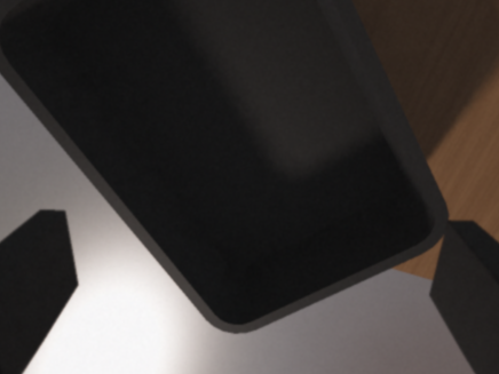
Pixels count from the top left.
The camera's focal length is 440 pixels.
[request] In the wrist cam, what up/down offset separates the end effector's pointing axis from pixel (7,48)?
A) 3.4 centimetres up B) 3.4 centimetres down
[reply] A) 3.4 centimetres up
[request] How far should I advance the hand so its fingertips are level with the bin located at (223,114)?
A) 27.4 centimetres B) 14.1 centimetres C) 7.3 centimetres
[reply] B) 14.1 centimetres
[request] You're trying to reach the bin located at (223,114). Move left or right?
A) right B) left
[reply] B) left
